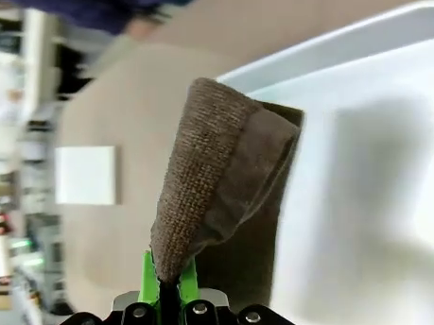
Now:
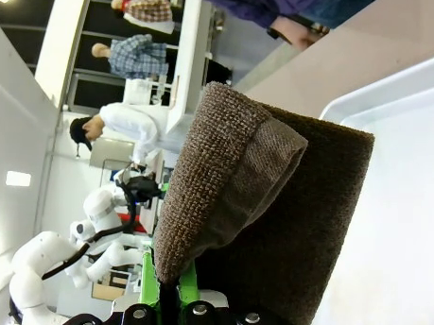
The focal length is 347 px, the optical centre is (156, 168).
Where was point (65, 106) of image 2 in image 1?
out of view
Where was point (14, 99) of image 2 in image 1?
out of view
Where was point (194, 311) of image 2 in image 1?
on the gripper
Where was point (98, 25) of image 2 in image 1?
out of view
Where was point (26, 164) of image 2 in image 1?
out of view
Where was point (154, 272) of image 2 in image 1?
on the gripper
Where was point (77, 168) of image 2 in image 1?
out of view
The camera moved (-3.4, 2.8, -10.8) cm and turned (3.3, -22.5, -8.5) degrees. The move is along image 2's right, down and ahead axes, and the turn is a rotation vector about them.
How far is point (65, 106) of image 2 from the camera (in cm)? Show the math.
Match in image 1: out of view, so can't triangulate
Depth ~ 569.4 cm
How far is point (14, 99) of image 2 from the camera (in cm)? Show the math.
Match in image 1: out of view, so can't triangulate
Depth ~ 376.6 cm
